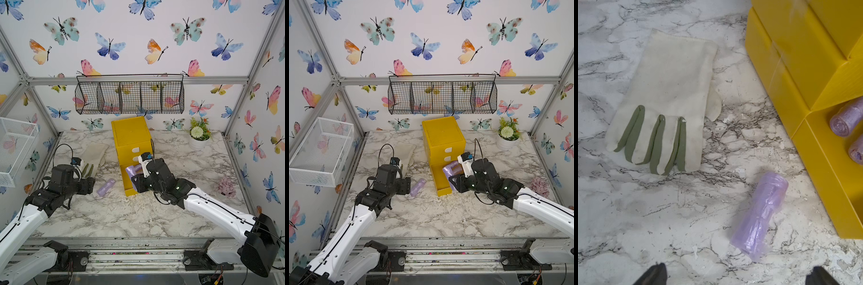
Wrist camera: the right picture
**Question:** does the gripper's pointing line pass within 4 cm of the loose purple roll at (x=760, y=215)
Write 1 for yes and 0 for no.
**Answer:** 0

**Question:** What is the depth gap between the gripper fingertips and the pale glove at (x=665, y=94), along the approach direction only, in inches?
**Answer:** That'd be 10.9 in.

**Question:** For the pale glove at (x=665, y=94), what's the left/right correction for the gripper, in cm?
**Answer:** Close to 11.6 cm to the left.

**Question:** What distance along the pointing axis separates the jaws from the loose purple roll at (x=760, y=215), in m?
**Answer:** Around 0.128 m to go.

